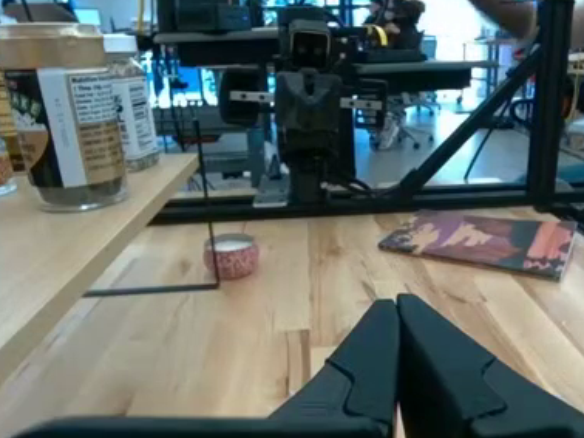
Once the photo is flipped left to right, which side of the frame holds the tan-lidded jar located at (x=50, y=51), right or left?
right
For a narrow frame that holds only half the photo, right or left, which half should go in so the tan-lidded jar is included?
left
